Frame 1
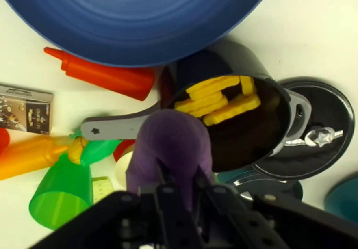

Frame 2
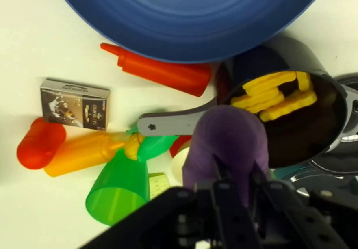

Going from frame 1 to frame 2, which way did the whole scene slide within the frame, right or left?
right

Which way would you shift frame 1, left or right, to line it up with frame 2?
right

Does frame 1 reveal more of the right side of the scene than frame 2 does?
yes

